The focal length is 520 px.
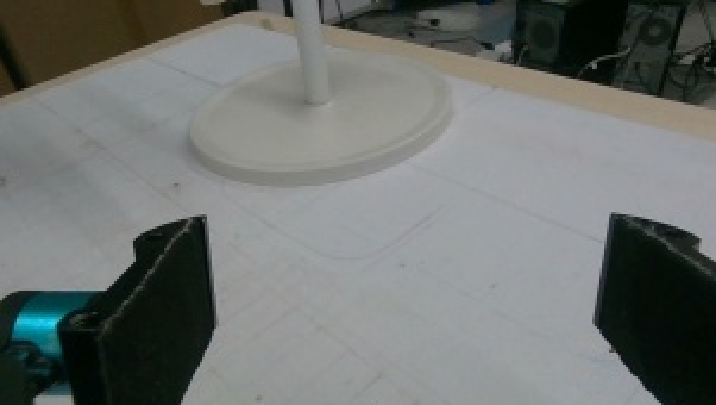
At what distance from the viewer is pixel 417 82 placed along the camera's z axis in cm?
42.7

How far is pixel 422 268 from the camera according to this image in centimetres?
26.2

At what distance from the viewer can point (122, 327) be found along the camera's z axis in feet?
0.225

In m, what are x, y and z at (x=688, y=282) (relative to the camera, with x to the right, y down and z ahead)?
(0.050, 0.012, 0.078)

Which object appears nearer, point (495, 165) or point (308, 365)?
point (308, 365)

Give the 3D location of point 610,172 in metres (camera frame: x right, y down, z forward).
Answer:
(0.151, -0.018, 0.311)

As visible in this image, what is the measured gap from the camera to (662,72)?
1.575 m

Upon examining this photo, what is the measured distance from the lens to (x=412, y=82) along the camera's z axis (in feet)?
1.402

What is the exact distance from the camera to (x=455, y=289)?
0.247 meters

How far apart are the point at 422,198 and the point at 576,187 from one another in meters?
0.090

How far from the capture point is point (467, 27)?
7.960ft

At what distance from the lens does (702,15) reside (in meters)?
2.118

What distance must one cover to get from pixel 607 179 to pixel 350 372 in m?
0.194

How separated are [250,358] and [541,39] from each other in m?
1.563

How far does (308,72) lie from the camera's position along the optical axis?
39.8cm

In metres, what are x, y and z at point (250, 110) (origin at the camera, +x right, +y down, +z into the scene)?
(-0.086, -0.073, 0.418)

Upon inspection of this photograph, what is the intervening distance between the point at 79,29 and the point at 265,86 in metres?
1.469

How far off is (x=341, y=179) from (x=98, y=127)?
254 millimetres

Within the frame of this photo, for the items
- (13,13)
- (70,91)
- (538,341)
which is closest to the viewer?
(538,341)

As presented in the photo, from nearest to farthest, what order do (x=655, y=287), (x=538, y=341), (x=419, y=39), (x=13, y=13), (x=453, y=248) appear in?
(x=655, y=287) < (x=538, y=341) < (x=453, y=248) < (x=13, y=13) < (x=419, y=39)

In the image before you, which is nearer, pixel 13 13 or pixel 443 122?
pixel 443 122

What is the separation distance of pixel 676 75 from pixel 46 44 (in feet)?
6.589

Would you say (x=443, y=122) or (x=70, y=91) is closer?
(x=443, y=122)
